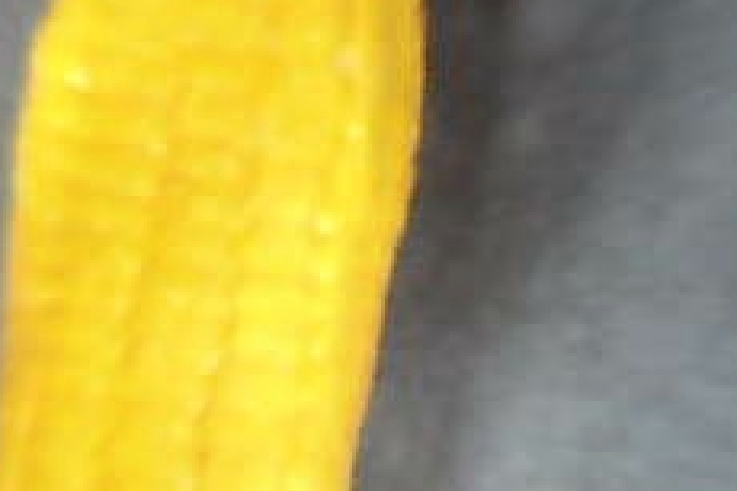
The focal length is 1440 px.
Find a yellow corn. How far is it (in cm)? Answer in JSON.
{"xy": [225, 56], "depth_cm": 14.1}
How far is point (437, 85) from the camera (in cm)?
16.9
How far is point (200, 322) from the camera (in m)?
0.143
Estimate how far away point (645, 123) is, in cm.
16.6
